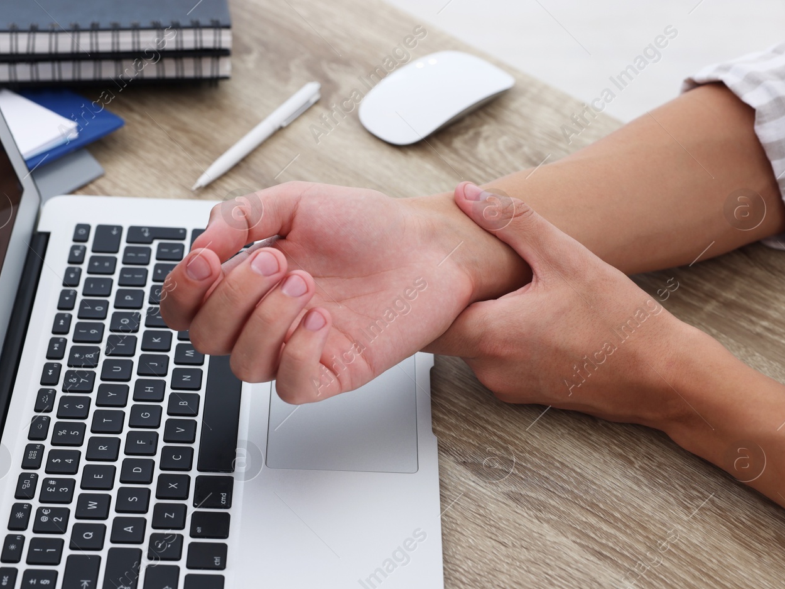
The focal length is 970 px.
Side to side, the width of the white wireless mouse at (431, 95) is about 5.6 cm.
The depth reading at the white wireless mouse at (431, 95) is 76.4 cm.
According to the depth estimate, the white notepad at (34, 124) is 72.1 cm from the camera.
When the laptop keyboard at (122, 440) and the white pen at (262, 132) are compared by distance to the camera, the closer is the laptop keyboard.
